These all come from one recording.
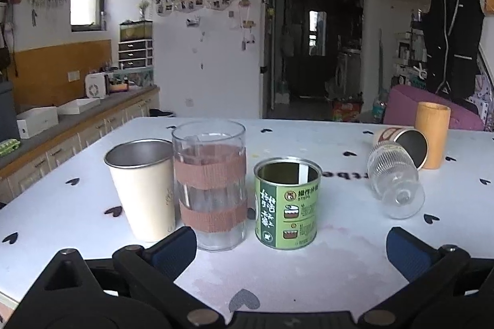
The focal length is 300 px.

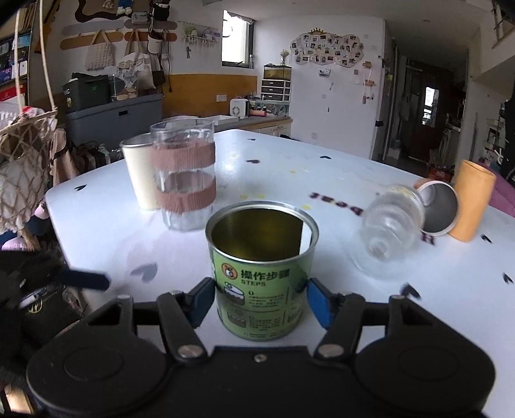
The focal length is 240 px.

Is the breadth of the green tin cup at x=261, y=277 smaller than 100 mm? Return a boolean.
true
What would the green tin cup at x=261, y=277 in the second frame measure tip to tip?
93 mm
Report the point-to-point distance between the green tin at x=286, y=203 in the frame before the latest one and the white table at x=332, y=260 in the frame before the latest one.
81 mm
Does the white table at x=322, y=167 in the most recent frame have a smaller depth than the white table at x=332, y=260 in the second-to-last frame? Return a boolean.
false
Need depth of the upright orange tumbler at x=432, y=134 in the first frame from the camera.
515 mm
